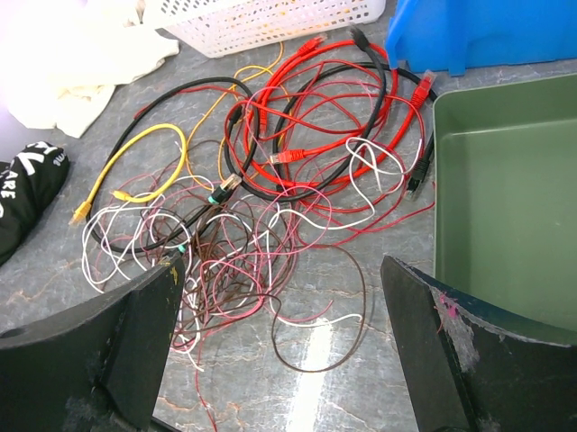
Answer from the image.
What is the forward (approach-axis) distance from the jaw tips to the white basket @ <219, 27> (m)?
0.414m
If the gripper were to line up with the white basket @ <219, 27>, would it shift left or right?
Left
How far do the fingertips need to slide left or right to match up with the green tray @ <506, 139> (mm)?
Right by 204mm
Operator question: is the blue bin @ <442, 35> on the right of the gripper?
Yep
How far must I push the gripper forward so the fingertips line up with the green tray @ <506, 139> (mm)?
179mm
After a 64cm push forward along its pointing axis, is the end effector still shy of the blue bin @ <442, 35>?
Nope
